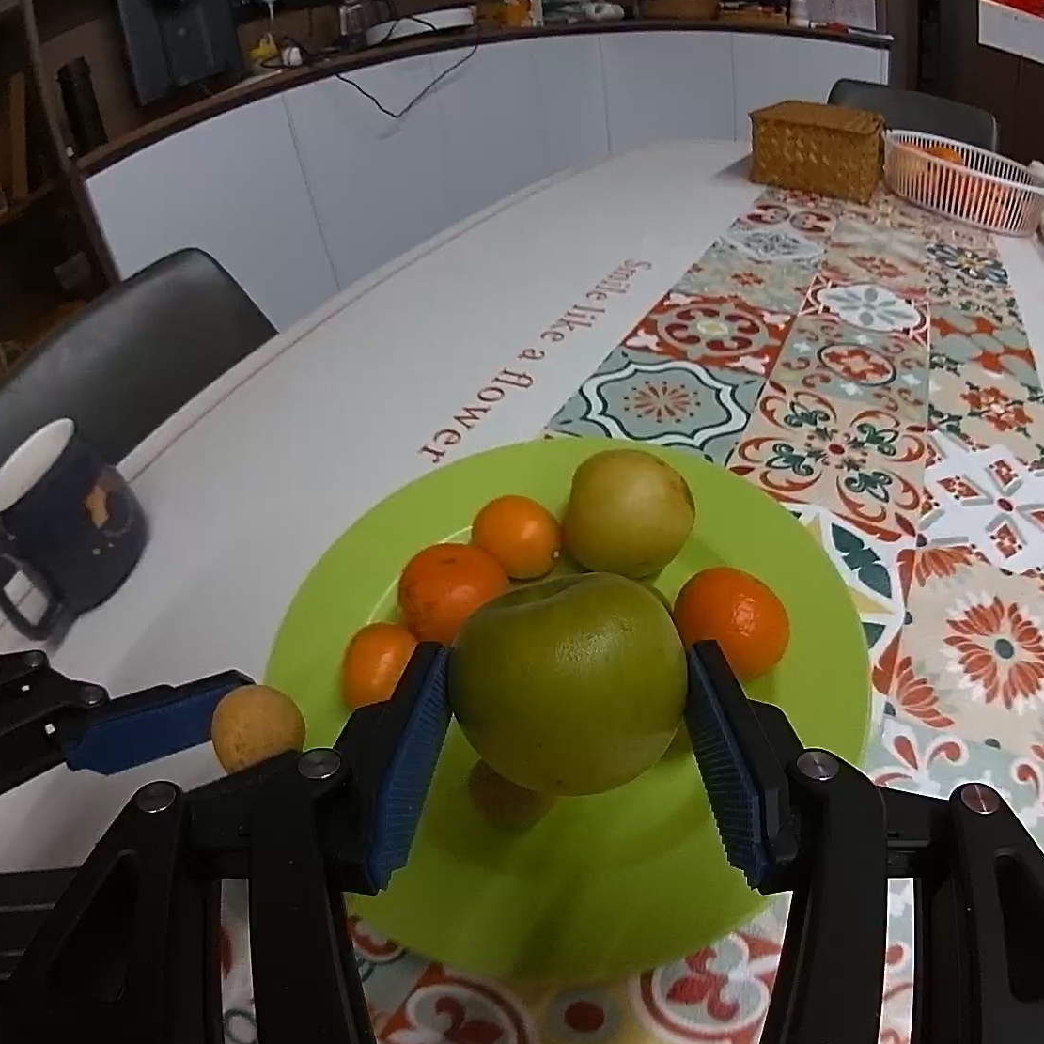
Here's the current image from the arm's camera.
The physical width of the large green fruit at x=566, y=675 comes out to 1.9 inches.
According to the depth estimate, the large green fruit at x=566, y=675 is 4.0 inches from the camera.
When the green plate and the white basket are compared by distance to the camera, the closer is the green plate.
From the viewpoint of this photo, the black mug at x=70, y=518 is 8.7 inches away.
